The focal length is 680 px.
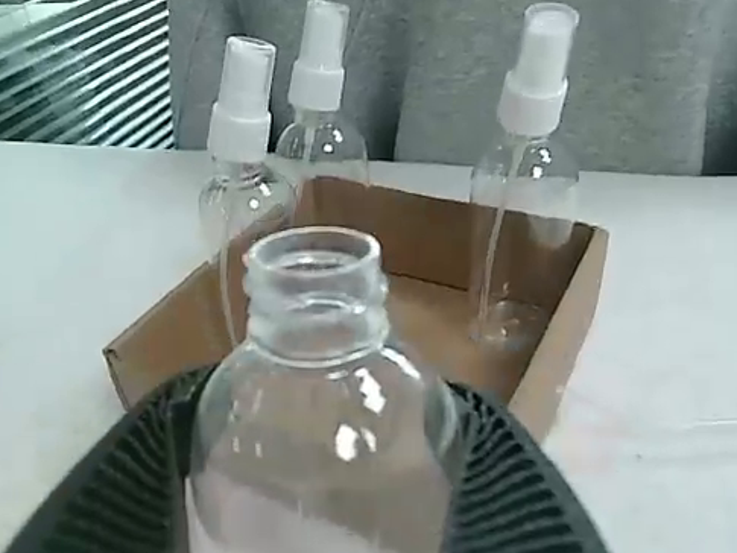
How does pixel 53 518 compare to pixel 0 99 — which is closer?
pixel 53 518

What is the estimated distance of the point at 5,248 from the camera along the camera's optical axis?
446 millimetres

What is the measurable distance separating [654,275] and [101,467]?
36.4 centimetres

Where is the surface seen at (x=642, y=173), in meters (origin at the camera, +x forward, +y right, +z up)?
(0.489, 0.190, 0.071)

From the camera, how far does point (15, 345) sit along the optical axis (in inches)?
14.50

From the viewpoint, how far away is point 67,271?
0.422 metres

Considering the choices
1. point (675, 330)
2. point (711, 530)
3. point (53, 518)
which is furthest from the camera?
point (675, 330)

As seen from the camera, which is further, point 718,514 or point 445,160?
point 445,160

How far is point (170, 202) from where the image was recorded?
48.6 centimetres

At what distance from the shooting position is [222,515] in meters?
0.107

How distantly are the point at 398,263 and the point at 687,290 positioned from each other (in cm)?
15.9

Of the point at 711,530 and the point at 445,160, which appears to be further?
the point at 445,160

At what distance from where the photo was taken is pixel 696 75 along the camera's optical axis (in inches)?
17.36

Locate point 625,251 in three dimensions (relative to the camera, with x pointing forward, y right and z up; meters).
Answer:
(0.419, 0.154, 0.015)

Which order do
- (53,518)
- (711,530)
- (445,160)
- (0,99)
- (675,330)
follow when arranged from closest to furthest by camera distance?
(53,518)
(711,530)
(675,330)
(445,160)
(0,99)

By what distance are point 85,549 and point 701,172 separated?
499 mm

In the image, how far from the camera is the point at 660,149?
0.475 meters

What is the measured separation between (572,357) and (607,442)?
42mm

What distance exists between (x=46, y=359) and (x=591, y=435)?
0.275m

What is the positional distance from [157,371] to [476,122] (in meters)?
0.303

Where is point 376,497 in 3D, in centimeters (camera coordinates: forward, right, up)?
(10.8, 0.1, -3.5)

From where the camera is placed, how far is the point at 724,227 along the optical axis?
434 millimetres

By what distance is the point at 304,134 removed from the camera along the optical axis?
1.073 feet
